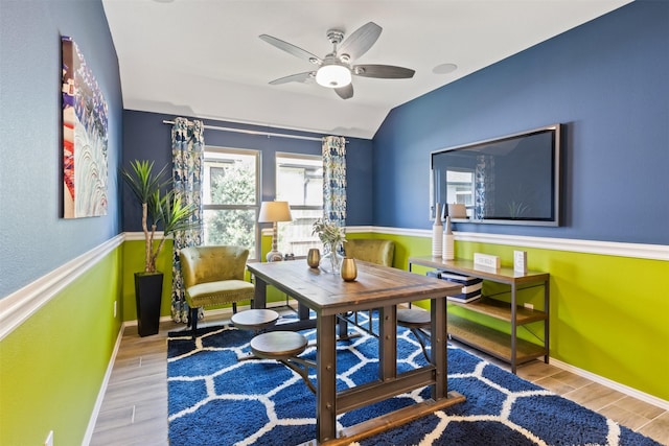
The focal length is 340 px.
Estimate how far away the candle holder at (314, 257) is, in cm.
285.0
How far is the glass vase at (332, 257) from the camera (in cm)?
271.1
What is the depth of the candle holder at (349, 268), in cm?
233.8
